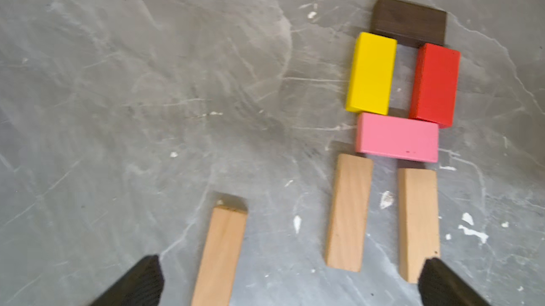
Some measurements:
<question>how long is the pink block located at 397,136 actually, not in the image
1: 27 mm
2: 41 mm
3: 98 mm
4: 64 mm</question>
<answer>4</answer>
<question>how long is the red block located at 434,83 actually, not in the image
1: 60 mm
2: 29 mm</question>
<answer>1</answer>
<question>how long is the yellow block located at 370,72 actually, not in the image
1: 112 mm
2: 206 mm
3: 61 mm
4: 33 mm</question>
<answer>3</answer>
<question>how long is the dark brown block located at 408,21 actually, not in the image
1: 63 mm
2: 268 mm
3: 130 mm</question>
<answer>1</answer>
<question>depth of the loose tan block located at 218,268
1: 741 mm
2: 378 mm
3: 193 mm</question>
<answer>3</answer>
